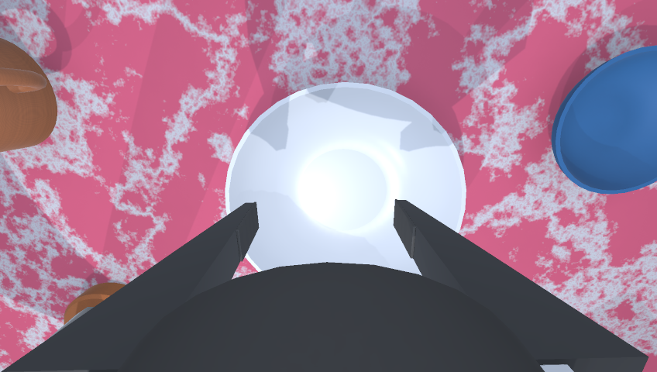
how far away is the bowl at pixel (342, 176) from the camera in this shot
23.6cm
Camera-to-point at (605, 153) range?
22.3cm
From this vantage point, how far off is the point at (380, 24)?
20.3cm
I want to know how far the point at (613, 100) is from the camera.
21.0cm
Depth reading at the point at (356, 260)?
25.0cm
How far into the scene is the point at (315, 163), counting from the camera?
23.3cm
